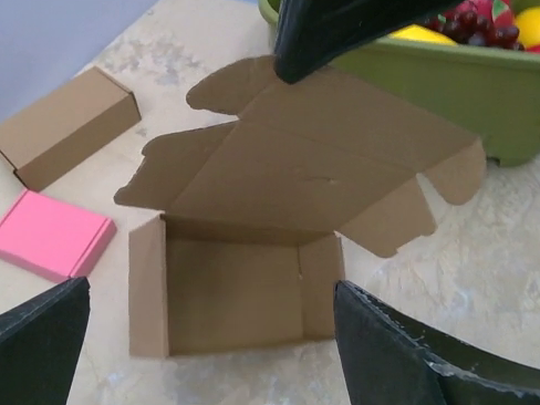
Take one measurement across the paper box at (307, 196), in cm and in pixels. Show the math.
Actual span ≈ 21.9 cm
Endpoints: (159, 212), (481, 179)
Span in pixels = √((481 − 159)² + (212 − 179)²) = 324 px
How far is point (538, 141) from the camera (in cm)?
46.5
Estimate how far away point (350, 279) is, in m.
0.46
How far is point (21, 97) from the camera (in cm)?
62.1
